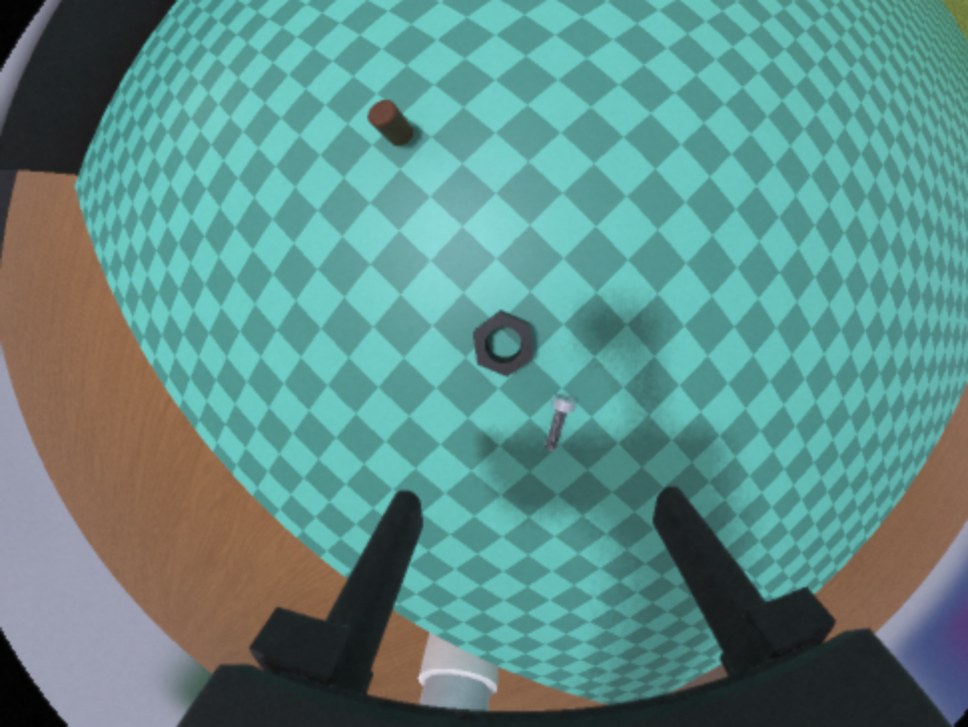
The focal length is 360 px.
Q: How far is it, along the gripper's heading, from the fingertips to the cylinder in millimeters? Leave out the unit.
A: 65
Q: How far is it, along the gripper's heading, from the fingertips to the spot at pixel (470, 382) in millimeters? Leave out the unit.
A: 105
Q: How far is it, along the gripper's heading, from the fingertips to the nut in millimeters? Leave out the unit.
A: 87
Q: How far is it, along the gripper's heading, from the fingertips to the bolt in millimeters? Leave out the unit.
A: 90
